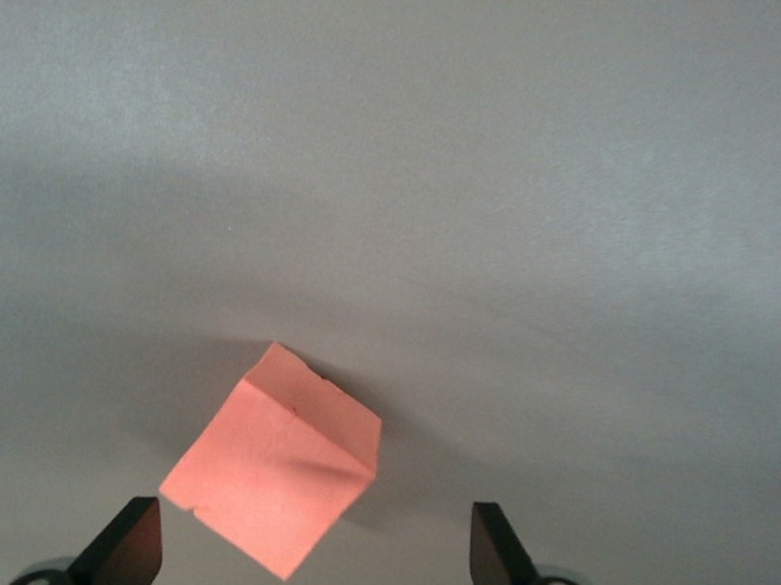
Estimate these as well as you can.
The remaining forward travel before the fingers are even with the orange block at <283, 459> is 3.5cm.
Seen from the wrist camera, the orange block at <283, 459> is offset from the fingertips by 1.5cm to the left.
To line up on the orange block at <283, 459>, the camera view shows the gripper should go up.
